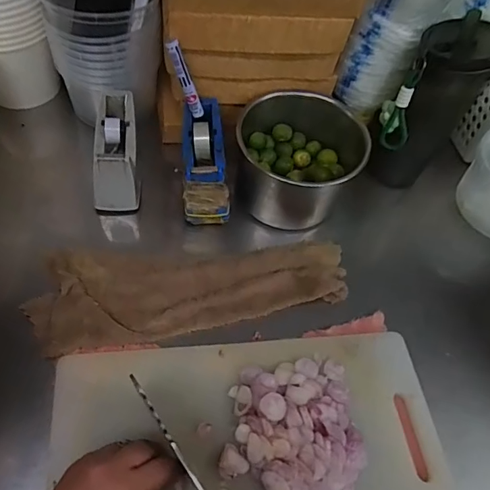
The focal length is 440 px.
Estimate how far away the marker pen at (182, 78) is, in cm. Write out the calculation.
Edge pixels: (170, 40), (199, 118)
Real size parallel to the image plane ≈ 9.8 cm
Size in the image = sqrt((199 - 170)^2 + (118 - 40)^2) = 83 px
Depth = focal length * real size / size in the image = 440 * 9.8 / 83 = 52.0 cm
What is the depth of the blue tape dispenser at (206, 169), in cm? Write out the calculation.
Edge pixels: (200, 98), (207, 224)
Real size parallel to the image plane ≈ 16.1 cm
Size in the image = sqrt((207 - 200)^2 + (224 - 98)^2) = 126 px
Depth = focal length * real size / size in the image = 440 * 16.1 / 126 = 56.2 cm
